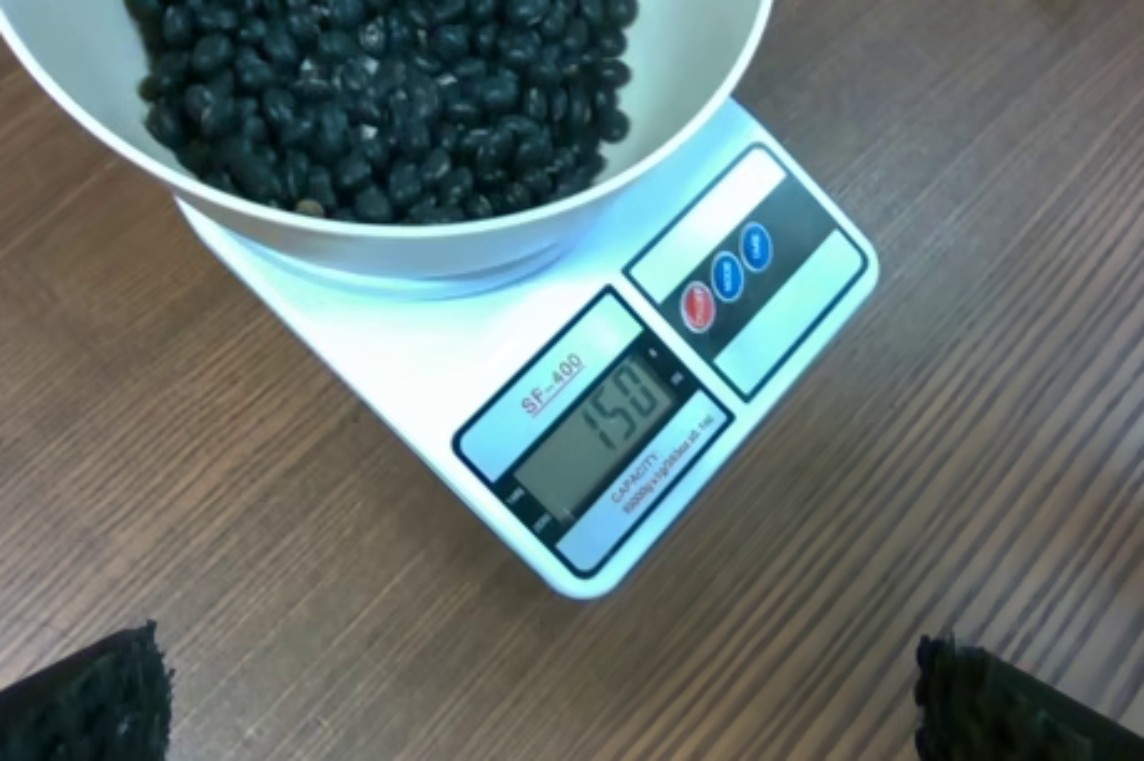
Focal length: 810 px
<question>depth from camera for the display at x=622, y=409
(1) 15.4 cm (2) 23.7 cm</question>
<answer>(2)</answer>
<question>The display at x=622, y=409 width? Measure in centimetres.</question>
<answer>1.9 cm</answer>
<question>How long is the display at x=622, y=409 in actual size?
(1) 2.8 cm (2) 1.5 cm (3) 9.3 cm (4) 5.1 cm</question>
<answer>(4)</answer>
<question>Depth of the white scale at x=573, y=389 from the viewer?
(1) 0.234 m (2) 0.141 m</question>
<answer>(1)</answer>
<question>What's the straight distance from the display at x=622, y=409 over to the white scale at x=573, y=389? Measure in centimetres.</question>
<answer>1.6 cm</answer>
